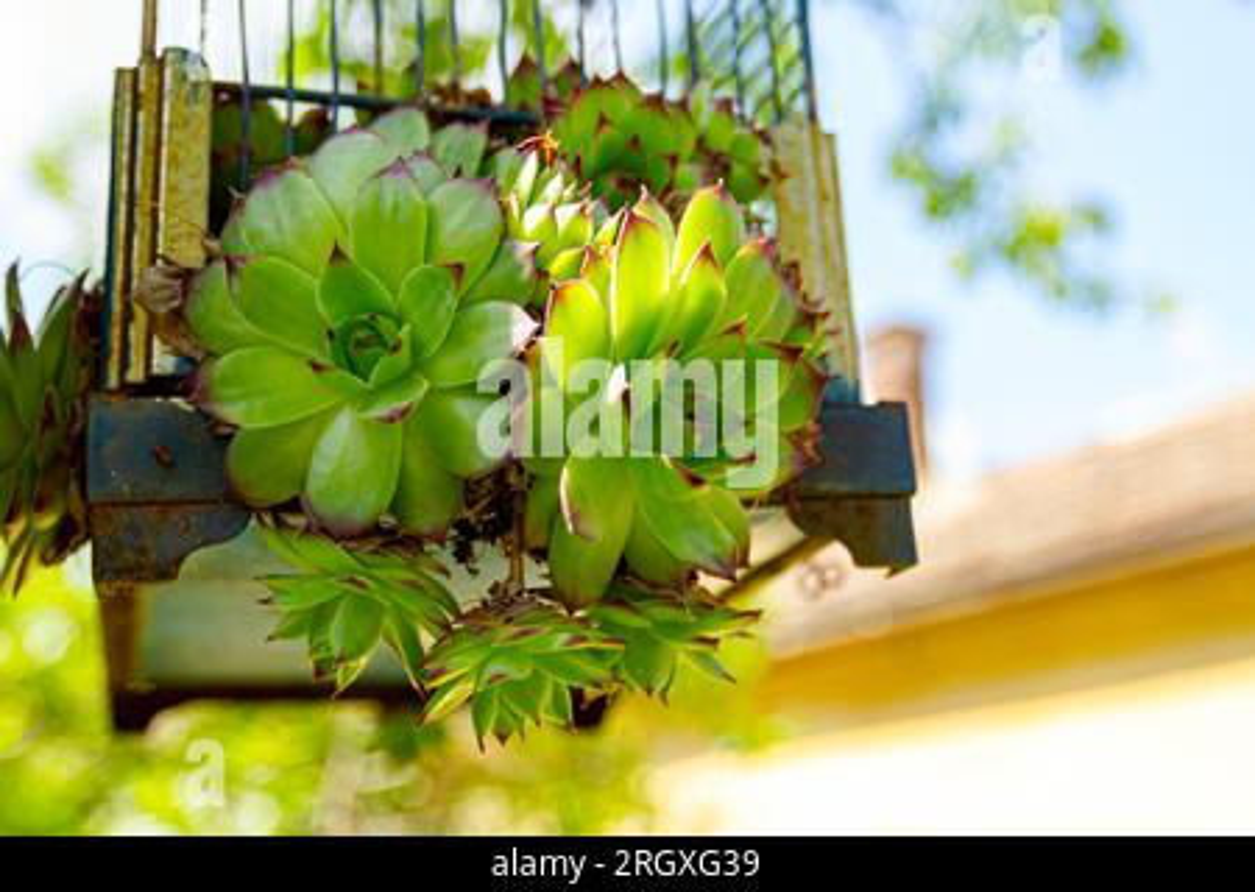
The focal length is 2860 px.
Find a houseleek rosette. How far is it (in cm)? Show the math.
Pixel: (363, 327)
Endpoints: (324, 528), (408, 110)
Span in the image = sqrt((408 - 324)^2 + (528 - 110)^2) = 426 px
Real span: about 9.9 cm
Distance from the camera = focal length * real span / span in the image = 2860 * 9.9 / 426 = 66.5 cm
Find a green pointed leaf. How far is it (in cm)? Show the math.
Pixel: (274, 388)
Endpoints: (204, 386), (363, 391)
Span in the image = sqrt((363 - 204)^2 + (391 - 386)^2) = 159 px
Real span: about 3.7 cm
Distance from the camera = focal length * real span / span in the image = 2860 * 3.7 / 159 = 66.6 cm
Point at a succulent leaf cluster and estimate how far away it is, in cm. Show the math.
Pixel: (405, 402)
Endpoints: (478, 731), (550, 79)
Span in the image = sqrt((550 - 478)^2 + (731 - 79)^2) = 656 px
Real span: about 15.3 cm
Distance from the camera = focal length * real span / span in the image = 2860 * 15.3 / 656 = 66.7 cm
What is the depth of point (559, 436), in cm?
64.8
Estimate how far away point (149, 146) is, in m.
0.789
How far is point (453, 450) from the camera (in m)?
0.661
